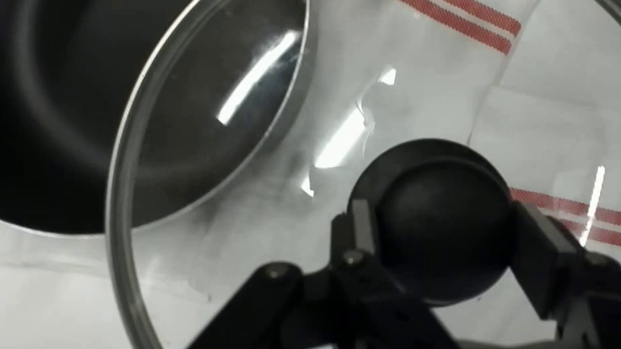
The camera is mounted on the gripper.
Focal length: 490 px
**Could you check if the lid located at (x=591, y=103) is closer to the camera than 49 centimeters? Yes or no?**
Yes.

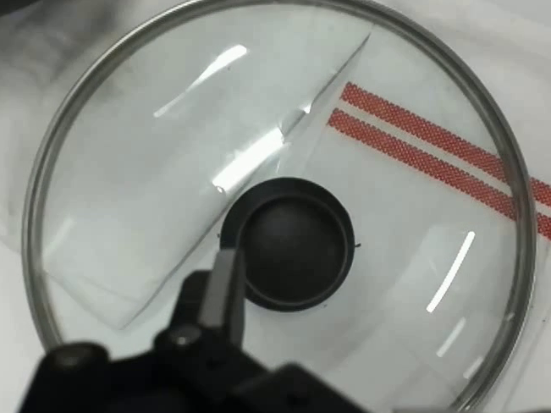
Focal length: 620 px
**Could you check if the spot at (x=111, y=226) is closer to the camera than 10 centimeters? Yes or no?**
No.

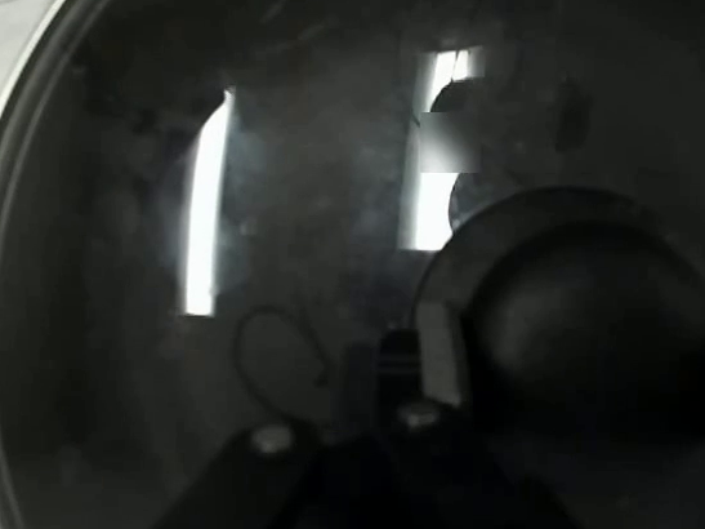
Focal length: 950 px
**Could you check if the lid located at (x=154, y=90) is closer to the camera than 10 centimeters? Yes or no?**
No.

